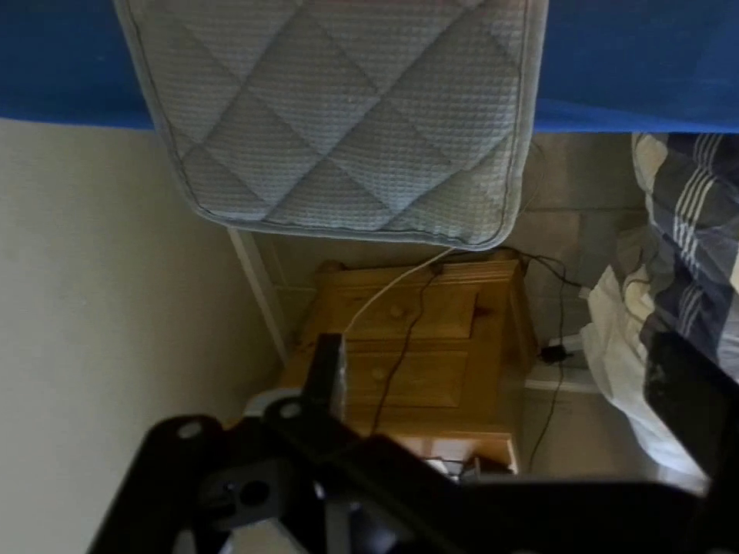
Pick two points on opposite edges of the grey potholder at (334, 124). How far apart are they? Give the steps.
Real size ≈ 20.0 cm
Edges: (156, 124), (531, 124)
Size in the image = 531 - 156 = 375 px
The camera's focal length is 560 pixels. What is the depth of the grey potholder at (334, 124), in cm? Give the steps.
Depth = focal length × real size / size in the image = 560 × 20.0 / 375 = 29.9 cm
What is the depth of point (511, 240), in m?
1.57
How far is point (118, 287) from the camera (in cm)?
121.6
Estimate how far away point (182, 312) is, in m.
1.44
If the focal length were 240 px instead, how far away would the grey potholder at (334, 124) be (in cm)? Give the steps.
Depth = focal length × real size / size in the image = 240 × 20.0 / 375 = 12.8 cm
